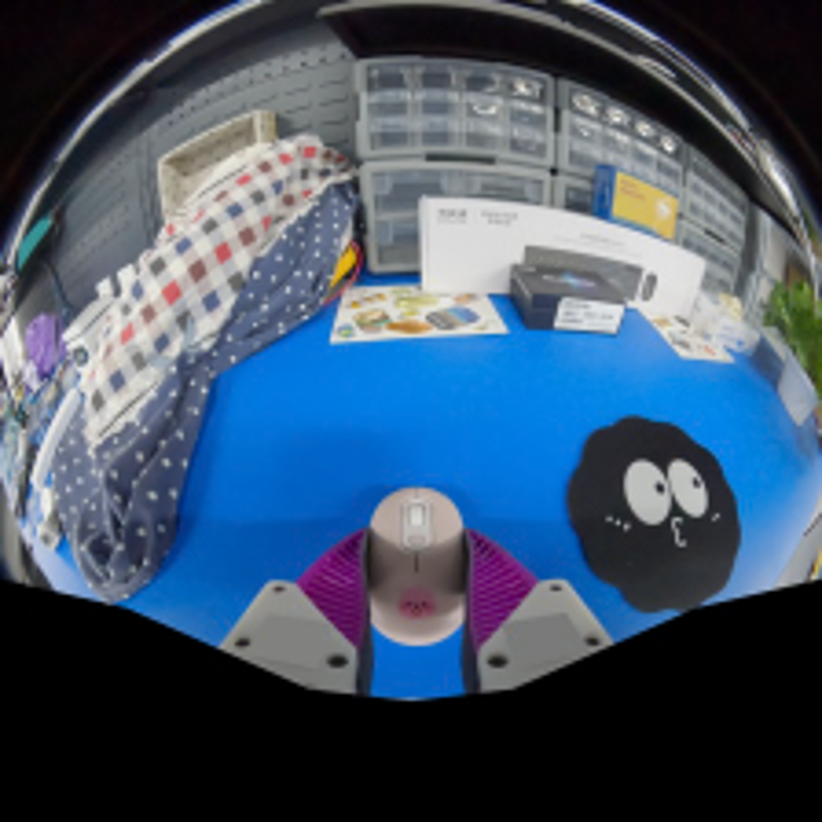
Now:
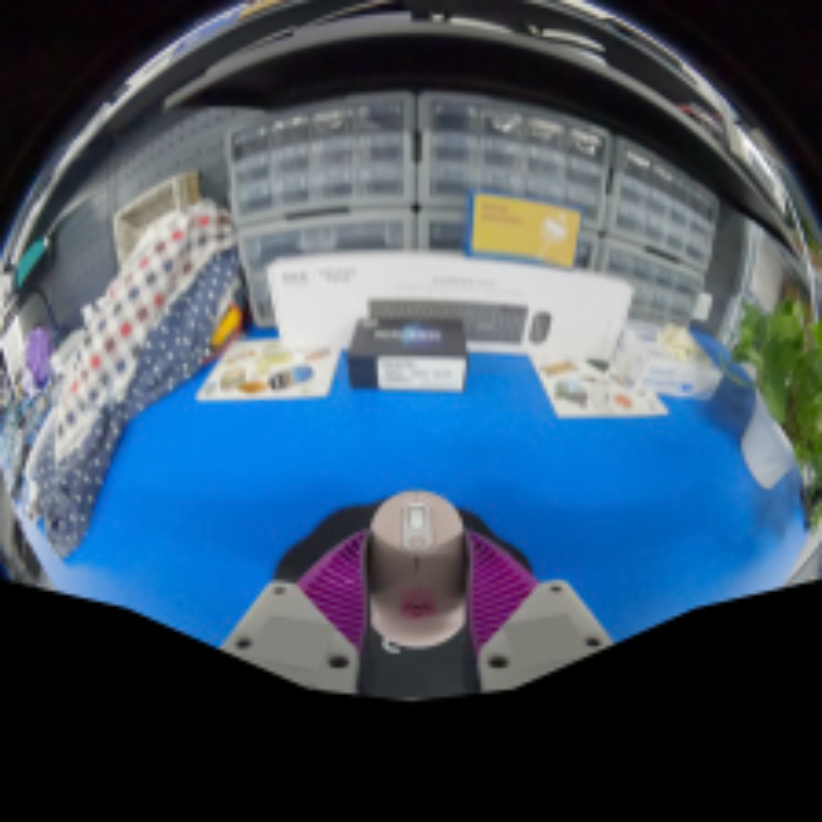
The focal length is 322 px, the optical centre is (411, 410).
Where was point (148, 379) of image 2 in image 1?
[250, 321]
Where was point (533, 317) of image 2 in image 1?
[645, 277]
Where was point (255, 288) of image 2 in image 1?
[376, 228]
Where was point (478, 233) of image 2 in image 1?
[617, 202]
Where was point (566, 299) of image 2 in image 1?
[668, 265]
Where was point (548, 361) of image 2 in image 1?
[652, 315]
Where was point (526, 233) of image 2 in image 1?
[647, 208]
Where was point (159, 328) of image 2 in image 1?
[271, 256]
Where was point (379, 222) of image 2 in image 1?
[522, 177]
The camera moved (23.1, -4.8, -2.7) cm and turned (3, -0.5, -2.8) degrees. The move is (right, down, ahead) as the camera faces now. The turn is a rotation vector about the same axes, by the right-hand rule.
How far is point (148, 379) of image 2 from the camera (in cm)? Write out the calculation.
Match in image 1: (250, 321)
Lens distortion: too large to triangulate
Depth by eye: about 37.3 cm
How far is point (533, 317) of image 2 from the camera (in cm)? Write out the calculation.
Match in image 1: (645, 277)
Lens distortion: too large to triangulate
Depth by eye: about 43.0 cm
